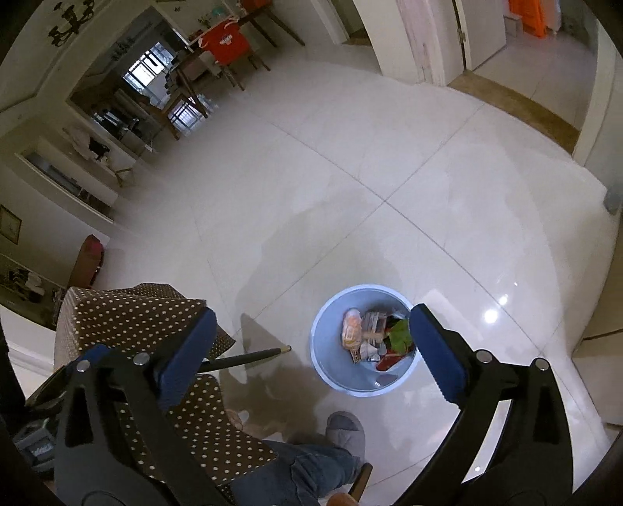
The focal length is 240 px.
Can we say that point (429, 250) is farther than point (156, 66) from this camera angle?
No

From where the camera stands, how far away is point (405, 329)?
61.2 cm

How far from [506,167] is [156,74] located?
537.3 cm

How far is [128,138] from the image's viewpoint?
3.257m

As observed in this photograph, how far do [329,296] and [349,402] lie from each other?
406 mm

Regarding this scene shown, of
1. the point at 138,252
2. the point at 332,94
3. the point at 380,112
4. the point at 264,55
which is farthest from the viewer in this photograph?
the point at 264,55

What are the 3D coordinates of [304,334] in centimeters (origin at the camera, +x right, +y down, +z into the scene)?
(-2.7, 35.2, 86.8)

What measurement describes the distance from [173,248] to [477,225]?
5.843ft

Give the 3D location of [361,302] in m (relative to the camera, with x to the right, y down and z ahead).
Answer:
(0.139, 0.168, 0.648)

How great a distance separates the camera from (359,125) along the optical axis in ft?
4.004

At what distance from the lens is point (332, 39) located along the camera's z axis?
189.0 centimetres

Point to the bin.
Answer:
(331, 373)

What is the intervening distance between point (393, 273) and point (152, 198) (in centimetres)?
243.2

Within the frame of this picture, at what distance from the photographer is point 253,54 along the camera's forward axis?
6.837 ft

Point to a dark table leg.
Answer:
(249, 356)

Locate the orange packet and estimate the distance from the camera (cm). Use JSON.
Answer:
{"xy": [350, 328], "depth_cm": 63.1}

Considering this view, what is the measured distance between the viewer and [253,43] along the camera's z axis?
8.684 feet

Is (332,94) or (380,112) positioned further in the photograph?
(332,94)

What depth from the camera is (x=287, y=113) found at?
1592 mm

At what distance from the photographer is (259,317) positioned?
0.982 m
